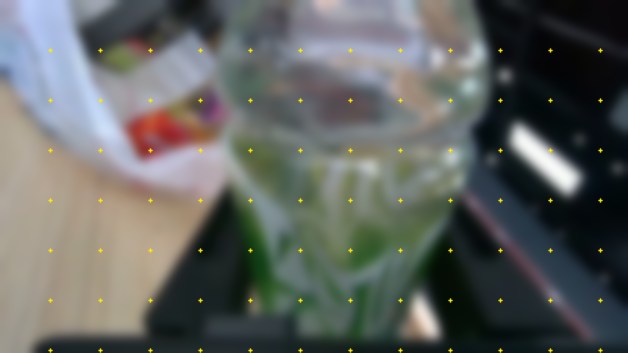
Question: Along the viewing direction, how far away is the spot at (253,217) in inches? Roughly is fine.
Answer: 3

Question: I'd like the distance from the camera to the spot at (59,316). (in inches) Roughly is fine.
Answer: 7

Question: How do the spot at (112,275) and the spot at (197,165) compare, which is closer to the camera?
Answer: spot at (112,275)

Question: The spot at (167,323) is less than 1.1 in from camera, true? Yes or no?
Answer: no

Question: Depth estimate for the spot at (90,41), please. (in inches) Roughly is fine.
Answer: 13

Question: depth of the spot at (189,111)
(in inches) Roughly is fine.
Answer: 12

